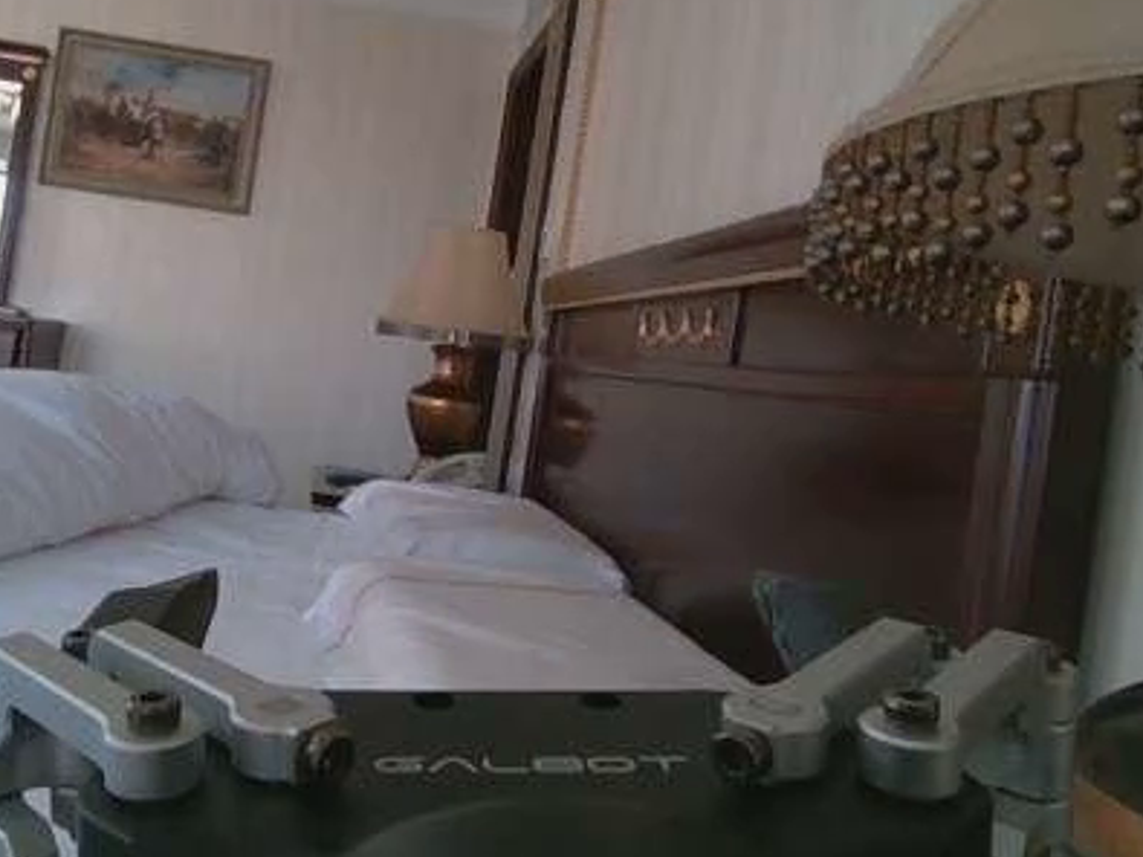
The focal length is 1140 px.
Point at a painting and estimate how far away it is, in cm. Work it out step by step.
Location: (149, 120)
Opposite edges: (51, 105), (260, 137)
Size in pixels = sqrt((260 - 51)^2 + (137 - 105)^2) = 211 px
Physical size ≈ 79.1 cm
Distance = focal length * physical size / size in pixels = 1140 * 79.1 / 211 = 427.4 cm
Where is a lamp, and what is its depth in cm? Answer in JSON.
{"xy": [458, 302], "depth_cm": 300.6}
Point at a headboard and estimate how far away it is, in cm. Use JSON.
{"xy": [733, 427], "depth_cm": 146.1}
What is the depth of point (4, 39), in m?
4.259
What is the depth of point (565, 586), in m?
1.485
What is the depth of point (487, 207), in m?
4.438
